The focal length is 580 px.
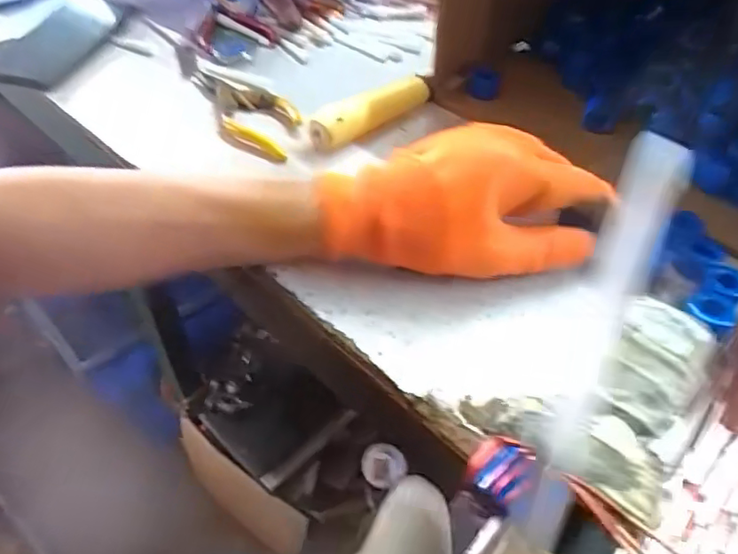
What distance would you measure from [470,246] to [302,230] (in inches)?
3.87

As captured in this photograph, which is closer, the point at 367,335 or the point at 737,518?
the point at 737,518

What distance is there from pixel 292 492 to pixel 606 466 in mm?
589

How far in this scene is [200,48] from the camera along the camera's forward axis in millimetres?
601

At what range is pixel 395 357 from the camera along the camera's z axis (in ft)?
1.075

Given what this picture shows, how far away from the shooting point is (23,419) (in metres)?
1.018

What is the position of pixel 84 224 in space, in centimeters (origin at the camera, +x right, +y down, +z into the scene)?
(-16.3, -3.0, 33.8)

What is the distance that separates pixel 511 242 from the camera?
351 millimetres

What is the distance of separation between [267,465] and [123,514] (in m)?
0.472

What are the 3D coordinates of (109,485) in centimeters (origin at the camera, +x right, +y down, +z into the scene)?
(-45.1, 36.2, 102.4)

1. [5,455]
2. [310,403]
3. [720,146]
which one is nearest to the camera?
[720,146]

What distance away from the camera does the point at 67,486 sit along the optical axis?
1013 mm

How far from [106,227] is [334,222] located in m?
0.131

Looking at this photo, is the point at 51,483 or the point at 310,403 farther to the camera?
the point at 51,483

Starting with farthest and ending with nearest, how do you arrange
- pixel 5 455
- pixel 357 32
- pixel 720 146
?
pixel 5 455, pixel 357 32, pixel 720 146

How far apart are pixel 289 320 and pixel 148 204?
10.9 centimetres

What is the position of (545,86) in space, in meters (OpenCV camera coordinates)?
(0.164, -0.177, 0.541)

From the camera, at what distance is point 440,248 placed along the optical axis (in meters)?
0.331

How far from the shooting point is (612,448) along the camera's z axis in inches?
7.92

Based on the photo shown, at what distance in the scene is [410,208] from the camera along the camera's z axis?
32.8 cm

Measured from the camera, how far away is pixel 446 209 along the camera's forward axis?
318mm

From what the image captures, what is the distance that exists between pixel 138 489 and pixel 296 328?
0.823m
